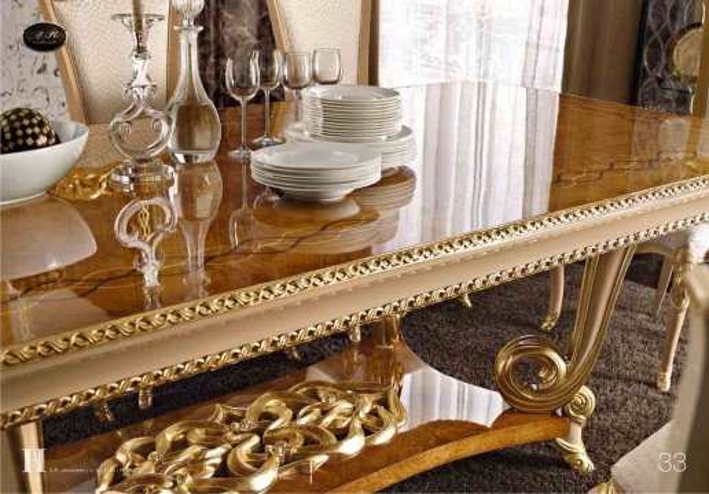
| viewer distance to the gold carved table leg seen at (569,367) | 3.16 m |
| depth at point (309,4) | 3.81 m |
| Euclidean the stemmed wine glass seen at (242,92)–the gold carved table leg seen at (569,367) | 1.11 m |
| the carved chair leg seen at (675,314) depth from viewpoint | 3.51 m |
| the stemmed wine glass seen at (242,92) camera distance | 2.64 m |
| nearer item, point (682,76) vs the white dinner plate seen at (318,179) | the white dinner plate seen at (318,179) |
